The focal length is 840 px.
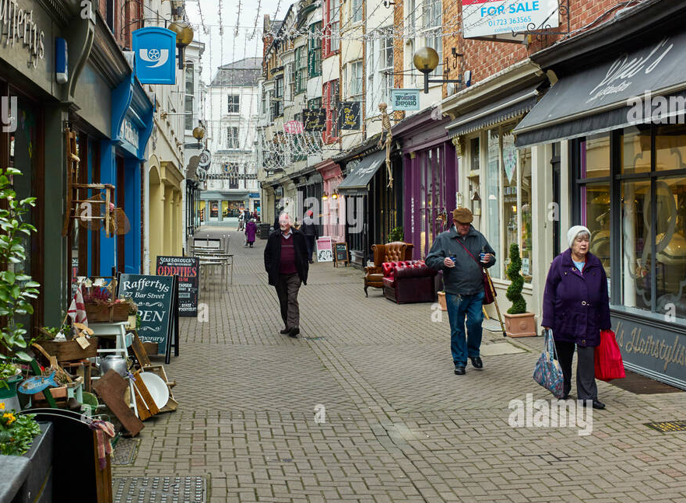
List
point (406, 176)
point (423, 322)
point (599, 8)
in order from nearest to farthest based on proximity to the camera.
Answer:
point (599, 8), point (423, 322), point (406, 176)

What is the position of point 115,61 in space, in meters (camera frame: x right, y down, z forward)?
(-2.98, -2.50, 10.86)

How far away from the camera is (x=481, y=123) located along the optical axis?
50.4ft

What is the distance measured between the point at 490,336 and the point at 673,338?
403 cm

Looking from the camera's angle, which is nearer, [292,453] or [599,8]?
[292,453]

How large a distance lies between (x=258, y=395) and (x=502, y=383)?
270 centimetres

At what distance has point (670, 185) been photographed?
30.5 feet

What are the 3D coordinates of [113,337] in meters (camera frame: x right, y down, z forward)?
(-2.31, 0.86, 8.33)

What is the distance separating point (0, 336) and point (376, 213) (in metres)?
23.5

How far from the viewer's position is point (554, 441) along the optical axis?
6.82 m

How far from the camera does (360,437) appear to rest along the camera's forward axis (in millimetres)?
6952

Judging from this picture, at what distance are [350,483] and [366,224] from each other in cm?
2250

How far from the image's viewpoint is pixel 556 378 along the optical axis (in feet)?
26.7

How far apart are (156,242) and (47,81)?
14.5 meters

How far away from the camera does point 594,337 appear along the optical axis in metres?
7.80

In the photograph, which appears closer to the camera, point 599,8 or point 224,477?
point 224,477

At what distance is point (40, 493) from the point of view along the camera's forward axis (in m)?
3.58

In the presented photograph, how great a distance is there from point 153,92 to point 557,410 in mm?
11728

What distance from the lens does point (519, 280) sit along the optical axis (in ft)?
40.7

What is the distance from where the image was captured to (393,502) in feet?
17.4

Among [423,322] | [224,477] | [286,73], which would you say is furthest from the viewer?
[286,73]

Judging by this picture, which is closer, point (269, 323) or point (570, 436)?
point (570, 436)

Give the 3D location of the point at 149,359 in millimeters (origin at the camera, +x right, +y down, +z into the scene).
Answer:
(-2270, 1272, 9767)
